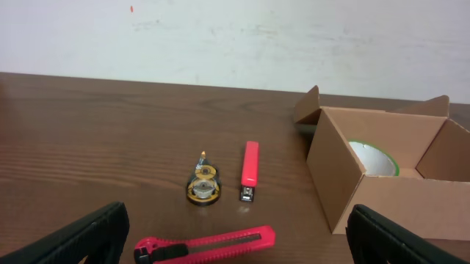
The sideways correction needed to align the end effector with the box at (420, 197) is 185mm to the right.
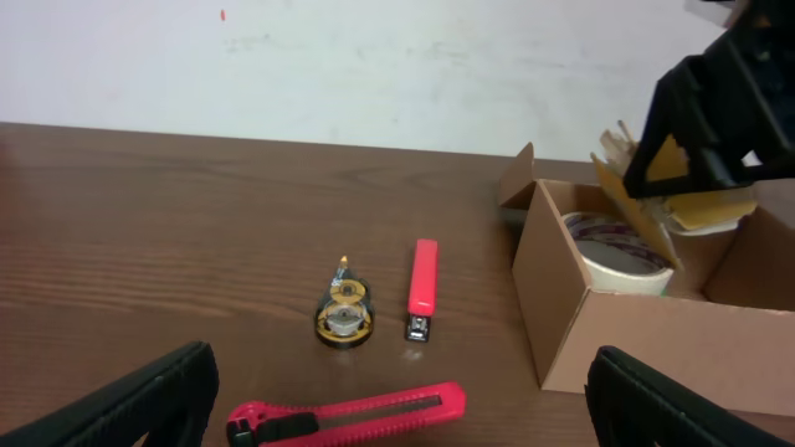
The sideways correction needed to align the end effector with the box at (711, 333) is 185mm to the right.
